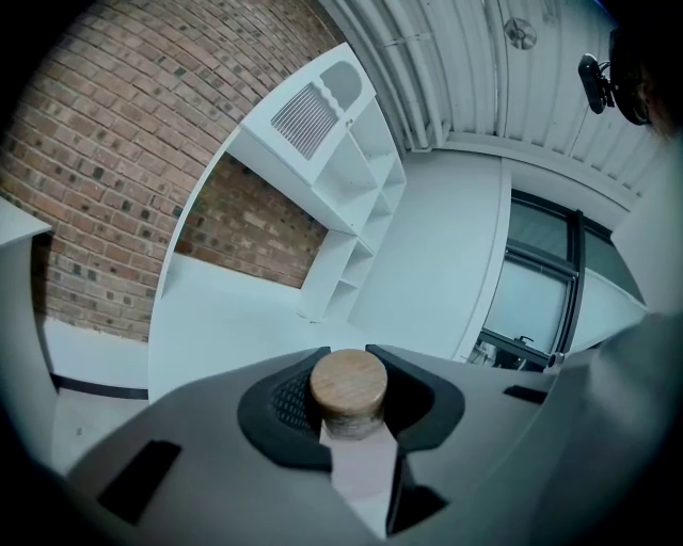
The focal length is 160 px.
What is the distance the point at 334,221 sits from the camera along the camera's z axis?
79.9 cm

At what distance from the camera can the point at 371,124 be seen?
73.5cm

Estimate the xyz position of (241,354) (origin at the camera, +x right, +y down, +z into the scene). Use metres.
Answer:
(-0.250, 0.206, 0.335)

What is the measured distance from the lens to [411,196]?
4.538 feet

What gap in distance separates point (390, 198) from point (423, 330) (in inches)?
39.52

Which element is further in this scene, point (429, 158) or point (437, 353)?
point (429, 158)

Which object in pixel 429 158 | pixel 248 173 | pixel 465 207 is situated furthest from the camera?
pixel 429 158

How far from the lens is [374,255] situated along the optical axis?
109.9 cm

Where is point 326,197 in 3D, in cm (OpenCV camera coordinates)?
(-10.0, -43.8, 90.2)

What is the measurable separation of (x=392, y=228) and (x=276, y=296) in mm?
1080

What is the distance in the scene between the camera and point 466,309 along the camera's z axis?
956mm

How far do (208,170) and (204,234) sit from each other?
0.375 m

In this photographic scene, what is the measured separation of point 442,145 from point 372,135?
3.045 feet

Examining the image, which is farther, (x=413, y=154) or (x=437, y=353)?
(x=413, y=154)

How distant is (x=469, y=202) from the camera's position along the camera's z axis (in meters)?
1.120

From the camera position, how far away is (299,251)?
0.980 m

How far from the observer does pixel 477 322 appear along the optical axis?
35.40 inches
